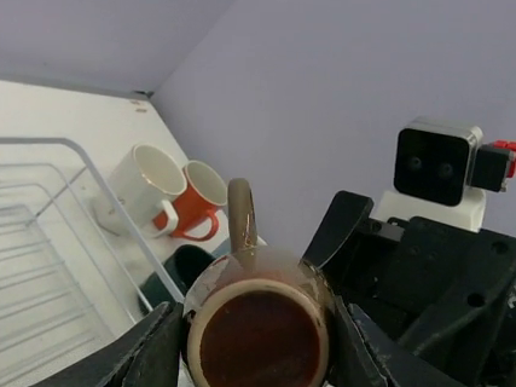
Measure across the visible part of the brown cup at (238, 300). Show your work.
Real size ≈ 4.4 cm
Edges: (186, 297), (331, 307)
Apparent size = √((331 - 186)² + (307 - 297)²) = 145 px
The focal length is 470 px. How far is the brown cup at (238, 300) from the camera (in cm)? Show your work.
Distance = focal length × real size / apparent size = 470 × 4.4 / 145 = 14.3 cm
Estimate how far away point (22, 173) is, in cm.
58.4
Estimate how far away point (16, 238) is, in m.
0.53
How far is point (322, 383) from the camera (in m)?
0.08
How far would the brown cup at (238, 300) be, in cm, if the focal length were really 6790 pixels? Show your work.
Distance = focal length × real size / apparent size = 6790 × 4.4 / 145 = 206.0 cm
